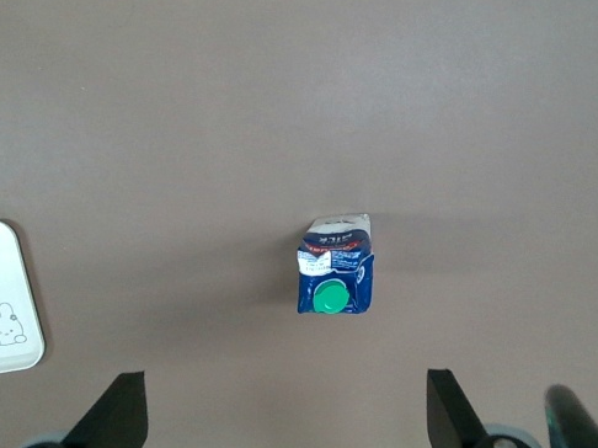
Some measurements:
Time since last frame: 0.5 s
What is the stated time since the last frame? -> 0.5 s
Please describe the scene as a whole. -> A small blue and white carton with a green cap rests on a plain greyish-beige surface. Part of a white object with rounded corners and a small animal drawing is visible at the left edge. Dark gripper jaws appear along the bottom of the view.
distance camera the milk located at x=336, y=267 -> I'd say 44.9 cm.
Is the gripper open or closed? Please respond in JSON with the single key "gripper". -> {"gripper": "open"}
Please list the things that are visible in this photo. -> Carton, white object with a drawing, gripper jaws
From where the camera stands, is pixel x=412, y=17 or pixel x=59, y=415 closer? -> Pixel x=412, y=17 is in front.
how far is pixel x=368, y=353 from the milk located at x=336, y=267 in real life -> My estimate is 26.6 cm.
